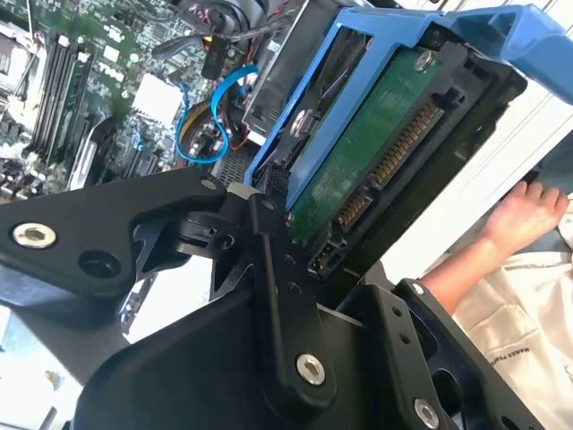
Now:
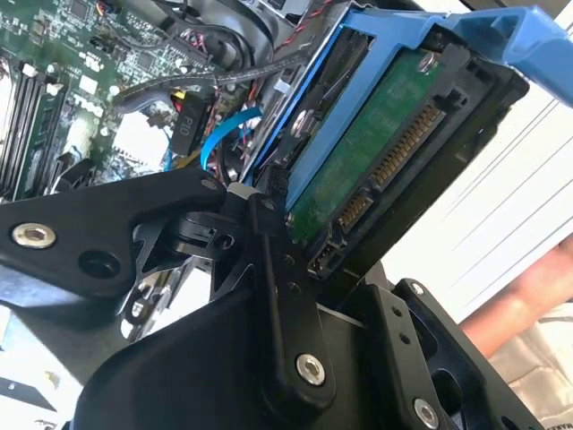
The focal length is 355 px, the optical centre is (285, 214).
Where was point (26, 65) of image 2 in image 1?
[61, 37]
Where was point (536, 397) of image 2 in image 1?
[501, 330]
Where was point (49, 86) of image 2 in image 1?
[80, 54]
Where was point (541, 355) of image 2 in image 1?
[505, 295]
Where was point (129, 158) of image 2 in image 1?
[146, 117]
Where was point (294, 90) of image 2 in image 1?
[283, 44]
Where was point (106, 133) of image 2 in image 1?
[126, 95]
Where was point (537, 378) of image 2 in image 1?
[502, 315]
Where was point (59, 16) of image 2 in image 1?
out of view
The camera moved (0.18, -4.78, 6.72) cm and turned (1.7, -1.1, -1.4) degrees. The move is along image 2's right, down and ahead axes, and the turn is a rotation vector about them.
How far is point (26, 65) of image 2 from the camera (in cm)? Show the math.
In image 1: (61, 37)
Lens distortion: small
Corrected for the turn = (61, 37) rotated by (-1.7, 1.1, 1.4) degrees = (78, 47)
Parallax in x = 78 − 26 = 52 px
Pixels from centre = 78 − 285 = -207 px
Depth = (focal length × move right − pixels from centre × move ahead) / parallax = (355 × 0.18 − (-207) × 6.72) / 52 = (63.9 − (-1391.04)) / 52 = 1454.94 / 52 = 28.0 cm
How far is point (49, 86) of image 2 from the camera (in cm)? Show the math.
In image 1: (80, 54)
Lens distortion: small
Corrected for the turn = (80, 54) rotated by (-1.7, 1.1, 1.4) degrees = (95, 63)
Parallax in x = 95 − 49 = 46 px
Pixels from centre = 95 − 285 = -190 px
Depth = (focal length × move right − pixels from centre × move ahead) / parallax = (355 × 0.18 − (-190) × 6.72) / 46 = (63.9 − (-1276.8)) / 46 = 1340.7 / 46 = 29.1 cm
